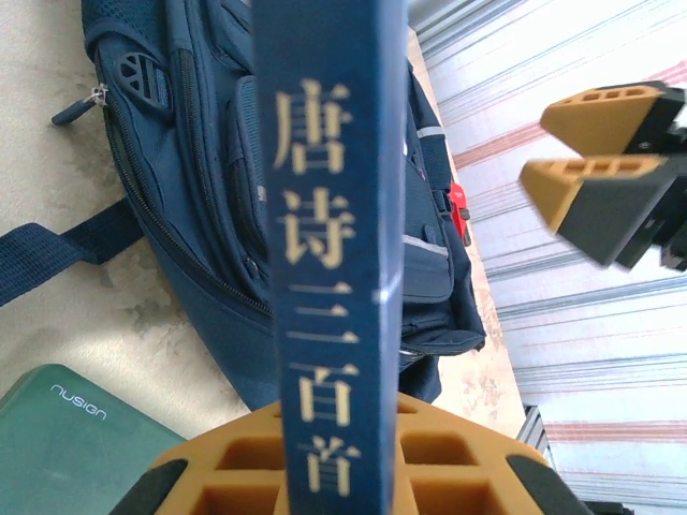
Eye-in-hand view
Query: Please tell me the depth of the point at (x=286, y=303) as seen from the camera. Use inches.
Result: 1.9 inches
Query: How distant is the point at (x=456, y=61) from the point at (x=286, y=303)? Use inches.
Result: 33.4 inches
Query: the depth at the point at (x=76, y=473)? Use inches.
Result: 6.9 inches
